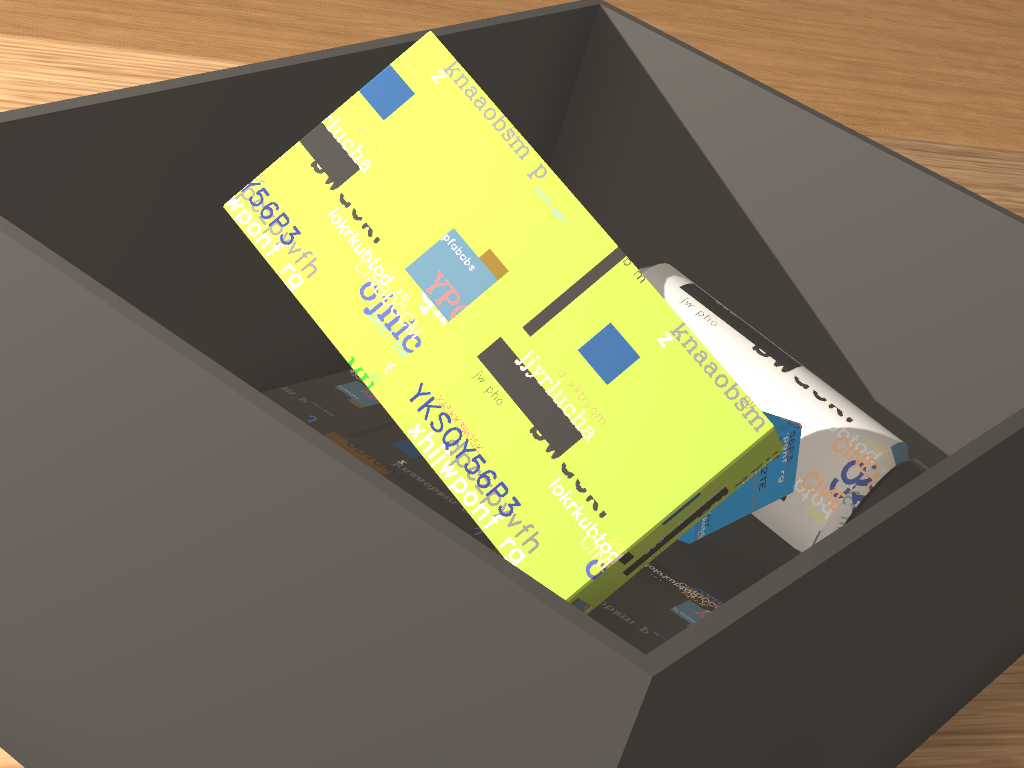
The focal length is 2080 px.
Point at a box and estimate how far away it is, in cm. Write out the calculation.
Position in the image: (503, 328)
Endpoints: (325, 120), (677, 537)
Apparent size = sqrt((677 - 325)^2 + (537 - 120)^2) = 546 px
Physical size: about 18.4 cm
Depth = focal length * physical size / apparent size = 2080 * 18.4 / 546 = 70.1 cm
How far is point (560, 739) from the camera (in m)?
0.525
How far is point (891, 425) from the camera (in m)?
0.897
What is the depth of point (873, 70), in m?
3.794
